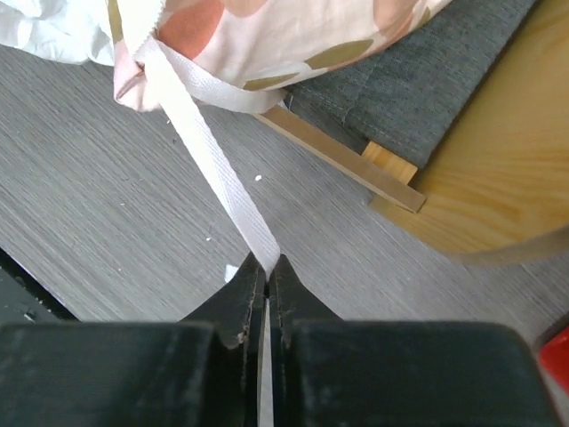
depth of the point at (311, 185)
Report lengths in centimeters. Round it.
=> 30 centimeters.
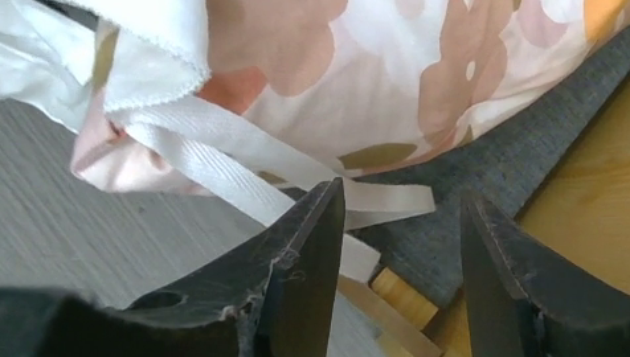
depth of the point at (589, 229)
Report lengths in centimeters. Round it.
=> 21 centimeters.
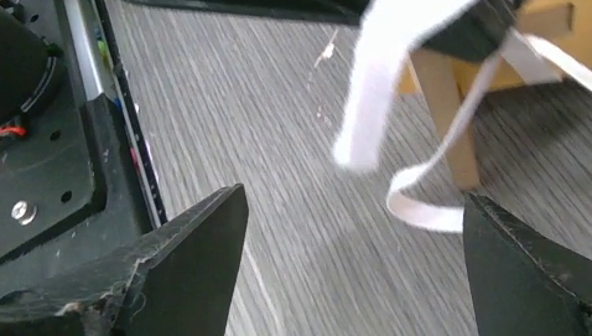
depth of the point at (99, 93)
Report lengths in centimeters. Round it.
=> 30 centimeters.
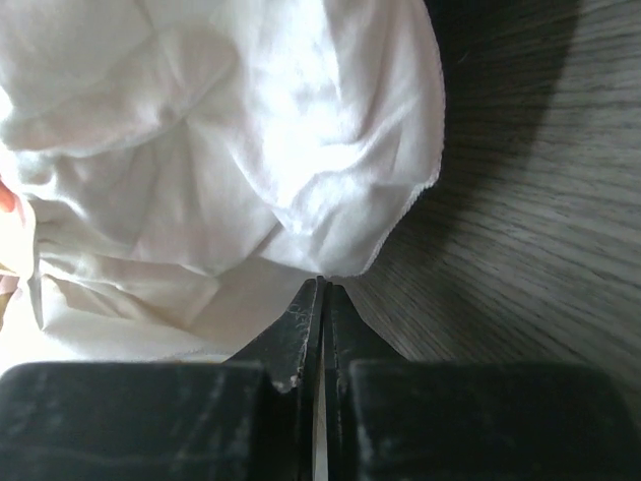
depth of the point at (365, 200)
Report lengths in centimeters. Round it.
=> 9 centimeters.
